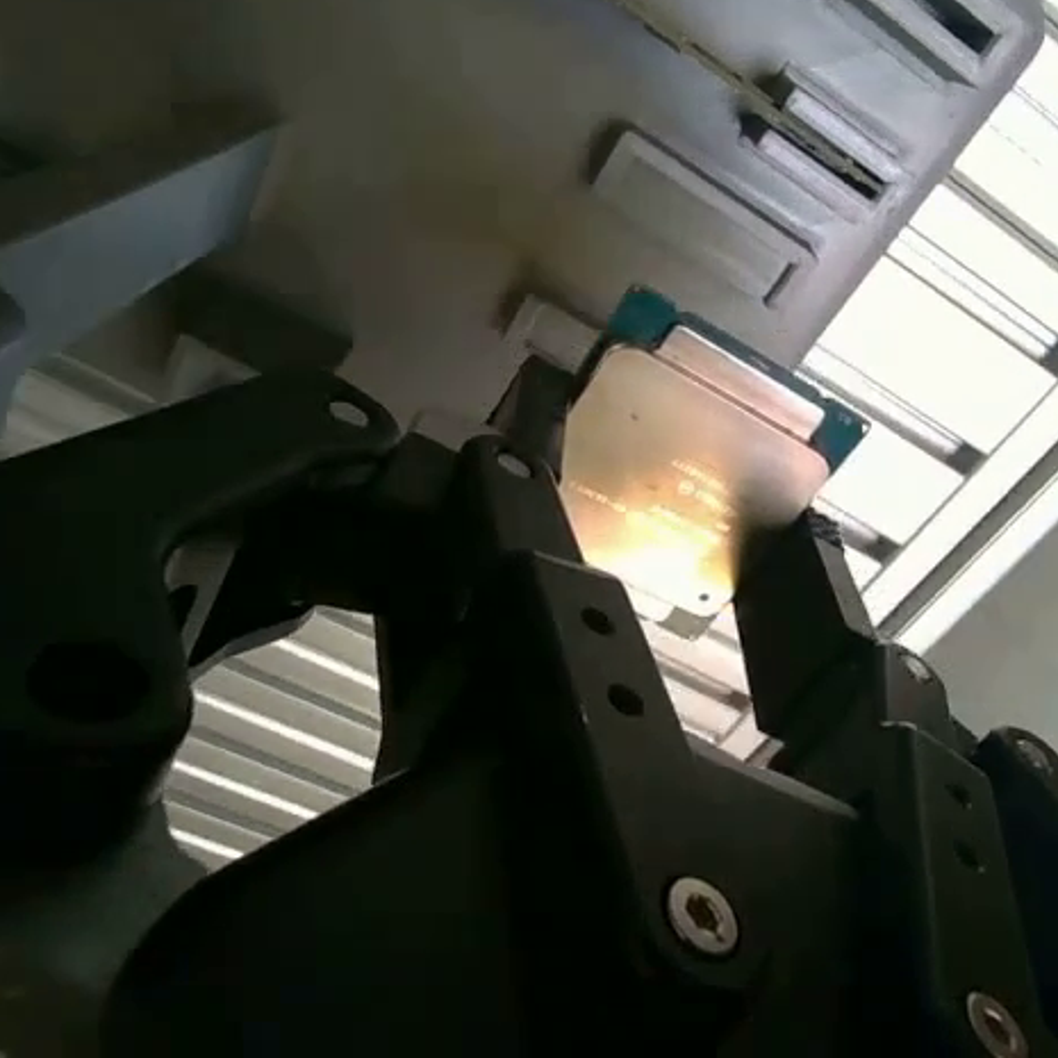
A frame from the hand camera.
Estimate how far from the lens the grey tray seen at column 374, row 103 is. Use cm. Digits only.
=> 21.6
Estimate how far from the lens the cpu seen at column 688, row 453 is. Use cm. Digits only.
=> 13.7
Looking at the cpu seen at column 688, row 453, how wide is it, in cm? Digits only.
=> 3.8
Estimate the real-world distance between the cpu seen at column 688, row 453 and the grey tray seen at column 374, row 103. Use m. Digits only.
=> 0.139
